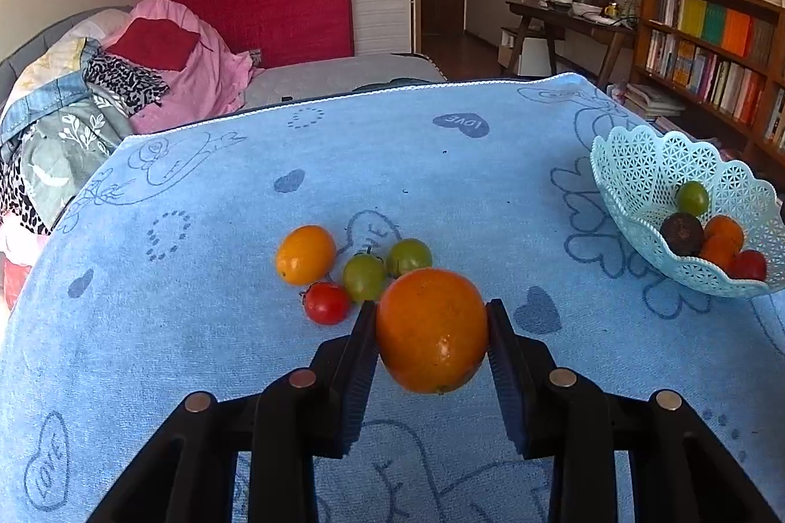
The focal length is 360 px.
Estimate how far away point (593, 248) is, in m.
0.263
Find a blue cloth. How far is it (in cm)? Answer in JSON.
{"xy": [155, 295], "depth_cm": 20.8}
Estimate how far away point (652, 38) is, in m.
1.419
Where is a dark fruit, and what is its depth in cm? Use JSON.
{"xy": [681, 229], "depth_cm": 22.9}
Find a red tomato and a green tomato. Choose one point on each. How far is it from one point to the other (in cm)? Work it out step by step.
Red tomato: pixel (327, 302), depth ~ 20.1 cm
Green tomato: pixel (408, 255), depth ~ 22.7 cm
Difference across the image ~ 5.3 cm
Depth difference = 22.7 - 20.1 = 2.6 cm
Distance = sqrt(difference across the image**2 + depth difference**2) = sqrt(5.3**2 + 2.6**2) = 5.9 cm
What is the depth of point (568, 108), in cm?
45.0
